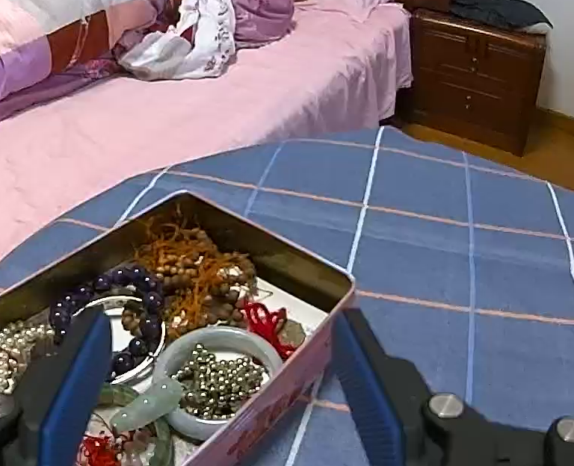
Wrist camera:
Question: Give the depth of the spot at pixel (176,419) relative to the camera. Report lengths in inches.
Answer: 8.5 in

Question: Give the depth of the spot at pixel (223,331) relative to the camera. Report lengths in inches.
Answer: 10.2 in

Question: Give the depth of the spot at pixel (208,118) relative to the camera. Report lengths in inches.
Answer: 33.1 in

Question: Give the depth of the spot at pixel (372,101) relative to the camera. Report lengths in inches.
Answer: 50.9 in

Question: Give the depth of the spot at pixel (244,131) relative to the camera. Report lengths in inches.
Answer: 31.8 in

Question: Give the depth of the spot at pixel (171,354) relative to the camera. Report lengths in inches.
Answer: 9.6 in

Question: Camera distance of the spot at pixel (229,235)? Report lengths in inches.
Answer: 12.1 in

